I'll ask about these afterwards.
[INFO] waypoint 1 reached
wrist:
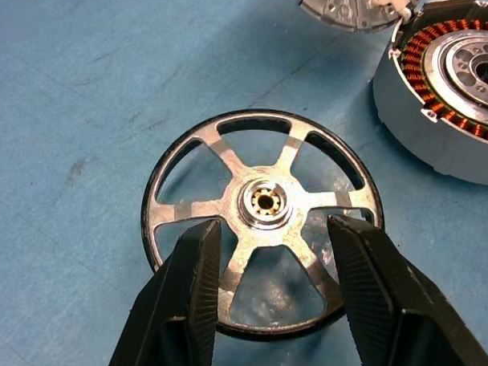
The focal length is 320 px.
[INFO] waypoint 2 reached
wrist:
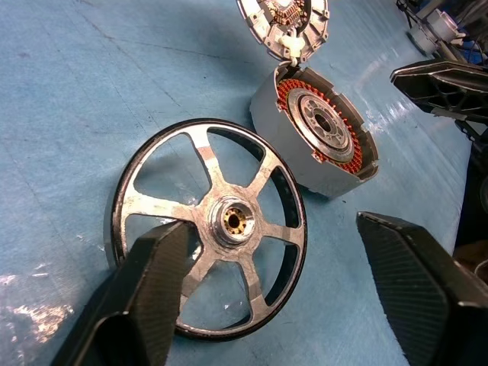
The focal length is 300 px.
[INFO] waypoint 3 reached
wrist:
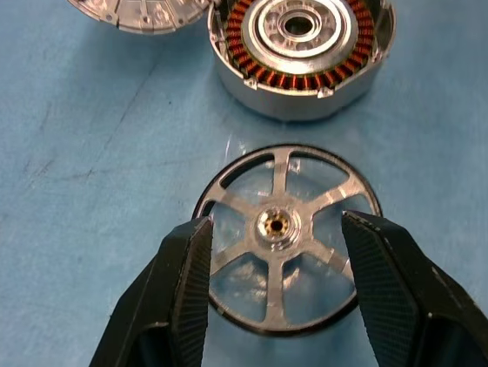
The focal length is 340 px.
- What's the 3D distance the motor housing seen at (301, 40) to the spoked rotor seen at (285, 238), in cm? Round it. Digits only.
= 10
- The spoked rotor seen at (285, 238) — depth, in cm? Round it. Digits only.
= 14
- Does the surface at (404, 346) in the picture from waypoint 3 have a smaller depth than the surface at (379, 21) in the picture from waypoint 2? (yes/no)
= yes
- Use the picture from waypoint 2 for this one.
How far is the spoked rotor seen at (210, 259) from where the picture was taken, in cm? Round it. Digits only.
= 11
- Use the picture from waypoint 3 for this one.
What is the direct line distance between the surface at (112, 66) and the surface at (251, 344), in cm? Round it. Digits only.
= 17
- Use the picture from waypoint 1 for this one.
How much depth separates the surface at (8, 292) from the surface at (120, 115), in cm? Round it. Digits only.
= 4
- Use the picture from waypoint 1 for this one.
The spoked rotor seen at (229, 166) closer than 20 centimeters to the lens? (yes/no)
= yes
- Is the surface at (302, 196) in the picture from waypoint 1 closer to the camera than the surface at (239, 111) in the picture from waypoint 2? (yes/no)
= yes
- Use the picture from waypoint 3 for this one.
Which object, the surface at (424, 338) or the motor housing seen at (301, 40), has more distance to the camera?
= motor housing seen at (301, 40)
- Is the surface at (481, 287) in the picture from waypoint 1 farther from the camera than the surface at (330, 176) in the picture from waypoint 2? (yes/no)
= no
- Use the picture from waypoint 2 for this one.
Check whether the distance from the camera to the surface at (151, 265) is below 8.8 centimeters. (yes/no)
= yes
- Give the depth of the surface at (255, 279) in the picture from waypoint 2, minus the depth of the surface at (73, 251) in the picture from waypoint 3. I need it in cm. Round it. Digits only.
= -3
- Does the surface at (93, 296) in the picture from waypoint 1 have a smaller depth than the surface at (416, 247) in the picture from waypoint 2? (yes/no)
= no
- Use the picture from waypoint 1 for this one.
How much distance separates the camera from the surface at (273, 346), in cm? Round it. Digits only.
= 11
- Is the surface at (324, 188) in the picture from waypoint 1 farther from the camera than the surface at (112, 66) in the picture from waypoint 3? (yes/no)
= no
